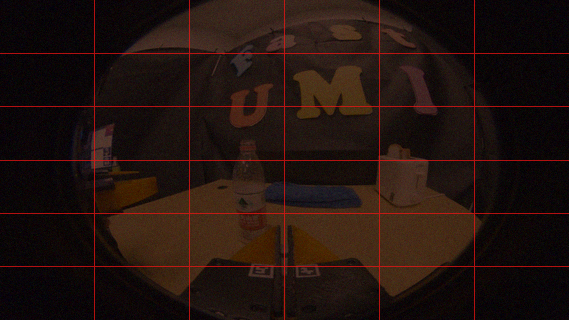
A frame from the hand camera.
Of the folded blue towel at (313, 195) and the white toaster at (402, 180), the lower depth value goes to the white toaster.
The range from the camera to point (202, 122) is 36 in.
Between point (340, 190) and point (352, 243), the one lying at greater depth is point (340, 190).
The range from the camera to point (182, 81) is 28 in.
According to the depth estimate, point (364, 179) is 23 in from the camera.
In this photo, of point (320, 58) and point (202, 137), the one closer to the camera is point (320, 58).
